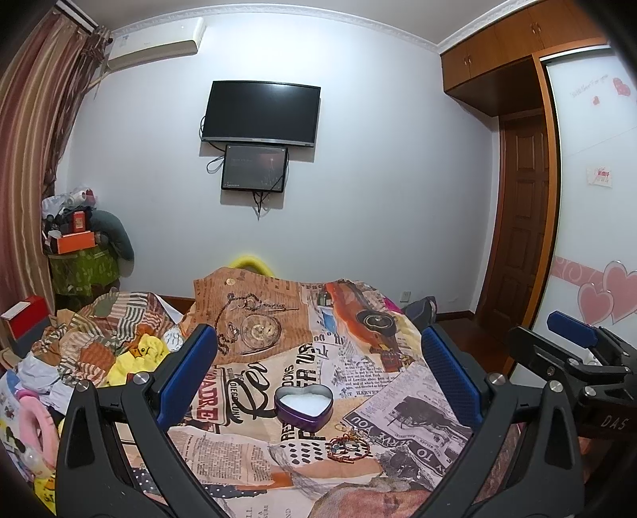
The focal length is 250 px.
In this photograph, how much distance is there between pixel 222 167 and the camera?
142.4 cm

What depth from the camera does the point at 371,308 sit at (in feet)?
3.021

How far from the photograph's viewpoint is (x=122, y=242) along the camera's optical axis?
49.04 inches

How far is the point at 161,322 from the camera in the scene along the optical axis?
0.872 meters

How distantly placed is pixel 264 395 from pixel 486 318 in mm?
2233

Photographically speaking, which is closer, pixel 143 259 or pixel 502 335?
pixel 143 259

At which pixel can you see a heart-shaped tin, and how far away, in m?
(303, 407), 0.349 m

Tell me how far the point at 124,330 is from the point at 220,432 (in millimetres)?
776

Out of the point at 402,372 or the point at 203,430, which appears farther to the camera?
the point at 402,372

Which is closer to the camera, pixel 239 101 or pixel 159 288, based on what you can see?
pixel 239 101

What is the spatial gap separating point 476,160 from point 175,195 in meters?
2.446

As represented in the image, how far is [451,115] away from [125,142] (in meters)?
2.589

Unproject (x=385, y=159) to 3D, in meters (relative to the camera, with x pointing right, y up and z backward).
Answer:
(0.473, 0.690, -1.609)

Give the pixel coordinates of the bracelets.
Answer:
(349, 445)

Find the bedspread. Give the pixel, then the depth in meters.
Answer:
[358, 371], 0.489 meters

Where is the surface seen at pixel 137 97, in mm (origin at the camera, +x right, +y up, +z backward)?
(-1344, 1180, -1135)

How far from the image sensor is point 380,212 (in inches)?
66.61

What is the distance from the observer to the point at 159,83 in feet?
3.779

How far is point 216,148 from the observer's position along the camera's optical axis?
138.2 cm

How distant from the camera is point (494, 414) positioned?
4.9 centimetres
